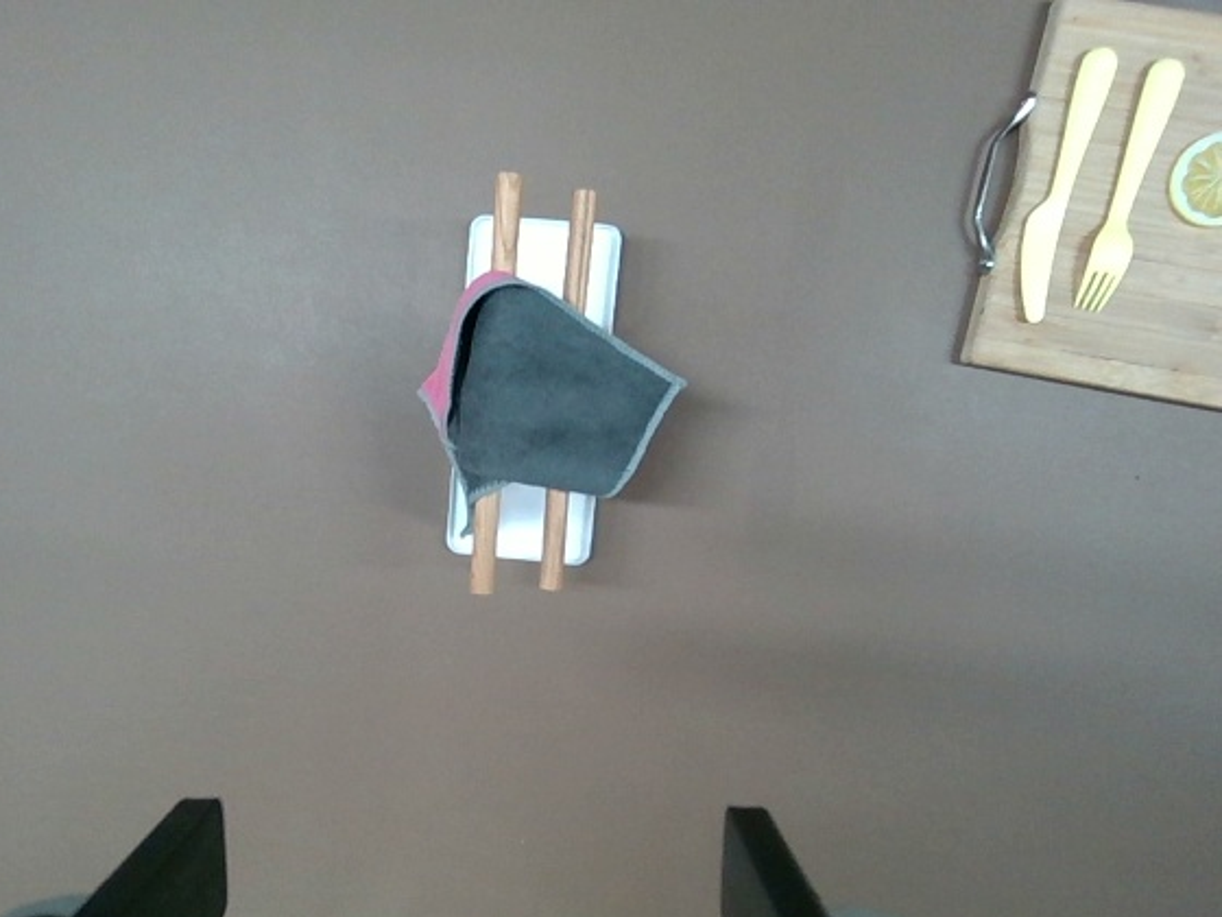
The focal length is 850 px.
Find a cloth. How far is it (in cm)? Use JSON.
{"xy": [540, 398], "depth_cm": 48.0}
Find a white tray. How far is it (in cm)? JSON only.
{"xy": [535, 234], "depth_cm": 58.4}
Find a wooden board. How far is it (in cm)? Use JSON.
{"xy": [1151, 343], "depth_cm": 57.6}
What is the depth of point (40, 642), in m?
0.662
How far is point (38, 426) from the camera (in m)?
0.635
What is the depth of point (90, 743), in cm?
67.4
